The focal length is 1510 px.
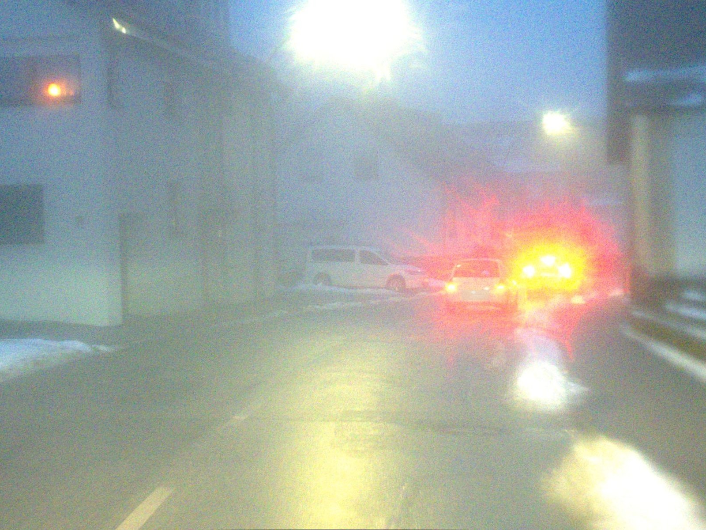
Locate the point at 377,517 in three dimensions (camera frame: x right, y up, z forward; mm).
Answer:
(138, -1429, 8630)

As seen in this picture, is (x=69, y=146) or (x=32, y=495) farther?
(x=69, y=146)

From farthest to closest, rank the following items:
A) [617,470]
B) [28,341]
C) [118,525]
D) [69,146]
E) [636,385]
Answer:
[69,146], [28,341], [636,385], [617,470], [118,525]

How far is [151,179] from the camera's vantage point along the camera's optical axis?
30.8 m

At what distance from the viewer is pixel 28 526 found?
26.6ft

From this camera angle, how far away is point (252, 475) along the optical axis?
33.1 feet

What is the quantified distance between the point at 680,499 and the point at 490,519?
105 centimetres

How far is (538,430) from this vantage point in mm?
13446

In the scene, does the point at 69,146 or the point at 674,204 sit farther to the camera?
the point at 674,204

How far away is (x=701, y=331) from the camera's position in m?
18.5

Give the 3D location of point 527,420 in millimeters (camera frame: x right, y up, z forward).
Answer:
(1589, -1400, 13755)

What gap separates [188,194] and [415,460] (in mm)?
24667

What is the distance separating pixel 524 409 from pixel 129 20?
1593 cm

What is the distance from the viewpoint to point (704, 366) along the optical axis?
17.6m

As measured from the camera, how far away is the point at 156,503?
878 cm

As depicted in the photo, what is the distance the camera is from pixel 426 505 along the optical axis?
357 inches

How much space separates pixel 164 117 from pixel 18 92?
3.15m

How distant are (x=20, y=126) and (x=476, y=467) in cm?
1966

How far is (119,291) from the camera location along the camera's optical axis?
93.1ft

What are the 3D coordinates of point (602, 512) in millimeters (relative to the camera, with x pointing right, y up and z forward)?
(1403, -1381, 8523)

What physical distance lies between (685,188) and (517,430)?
18417 millimetres

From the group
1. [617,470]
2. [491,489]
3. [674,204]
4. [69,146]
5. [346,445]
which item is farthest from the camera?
[674,204]

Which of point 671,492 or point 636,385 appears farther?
point 636,385
